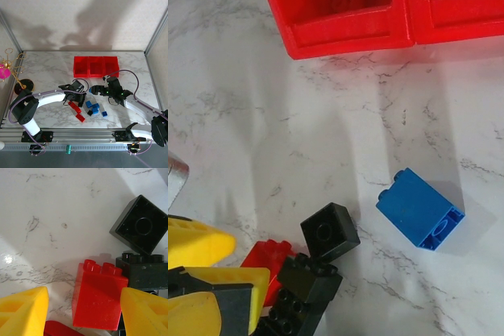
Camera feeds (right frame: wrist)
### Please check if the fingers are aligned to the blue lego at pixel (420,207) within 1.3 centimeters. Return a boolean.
False

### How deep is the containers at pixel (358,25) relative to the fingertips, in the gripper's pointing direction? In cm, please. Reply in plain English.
To be level with the containers at pixel (358,25), the gripper must still advance 19.3 centimeters.

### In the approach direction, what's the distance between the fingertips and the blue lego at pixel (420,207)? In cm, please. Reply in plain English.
To be level with the blue lego at pixel (420,207), the gripper must still advance 9.4 centimeters.

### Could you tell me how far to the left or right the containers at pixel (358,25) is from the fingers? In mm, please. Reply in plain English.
With respect to the gripper tips, the lateral displacement of the containers at pixel (358,25) is 14 millimeters left.

